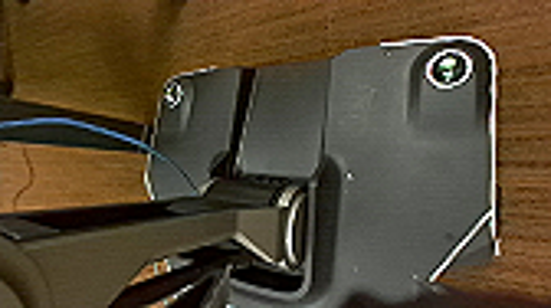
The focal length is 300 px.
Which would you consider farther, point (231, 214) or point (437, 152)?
point (437, 152)

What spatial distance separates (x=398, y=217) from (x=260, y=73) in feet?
1.293

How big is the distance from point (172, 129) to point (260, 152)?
22.7cm

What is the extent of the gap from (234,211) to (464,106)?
33.5cm

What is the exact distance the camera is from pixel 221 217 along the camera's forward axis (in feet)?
1.021

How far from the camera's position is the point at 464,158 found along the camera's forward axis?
39.3cm

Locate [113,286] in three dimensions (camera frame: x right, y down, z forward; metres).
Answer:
(-0.111, 0.092, 0.204)

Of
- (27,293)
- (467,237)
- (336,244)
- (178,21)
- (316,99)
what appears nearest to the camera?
(27,293)

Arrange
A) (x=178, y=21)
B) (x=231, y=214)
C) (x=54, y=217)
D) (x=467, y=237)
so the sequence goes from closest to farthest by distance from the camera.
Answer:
(x=54, y=217), (x=231, y=214), (x=467, y=237), (x=178, y=21)

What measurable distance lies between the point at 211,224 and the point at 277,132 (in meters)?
0.304

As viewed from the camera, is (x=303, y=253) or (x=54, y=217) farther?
(x=303, y=253)

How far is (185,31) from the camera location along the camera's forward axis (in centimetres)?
96.8

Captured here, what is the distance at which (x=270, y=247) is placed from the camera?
1.235 ft

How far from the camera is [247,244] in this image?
348 mm

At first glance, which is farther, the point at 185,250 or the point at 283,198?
the point at 283,198

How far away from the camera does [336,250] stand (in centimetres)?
44.2

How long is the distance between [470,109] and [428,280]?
0.770 feet

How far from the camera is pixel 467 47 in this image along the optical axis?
408 mm

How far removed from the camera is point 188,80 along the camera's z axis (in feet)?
2.178

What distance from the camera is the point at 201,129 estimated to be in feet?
2.038

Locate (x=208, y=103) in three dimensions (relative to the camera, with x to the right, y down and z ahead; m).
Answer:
(-0.141, -0.107, 0.627)

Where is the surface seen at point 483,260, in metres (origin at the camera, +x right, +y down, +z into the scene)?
(0.270, 0.138, 0.382)

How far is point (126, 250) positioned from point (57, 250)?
0.139 feet
